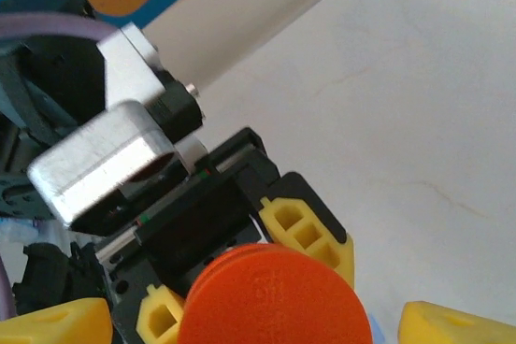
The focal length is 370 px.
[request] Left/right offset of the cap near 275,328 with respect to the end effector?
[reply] 0.5 cm right.
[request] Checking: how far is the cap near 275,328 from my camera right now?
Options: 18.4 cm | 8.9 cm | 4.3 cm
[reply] 8.9 cm
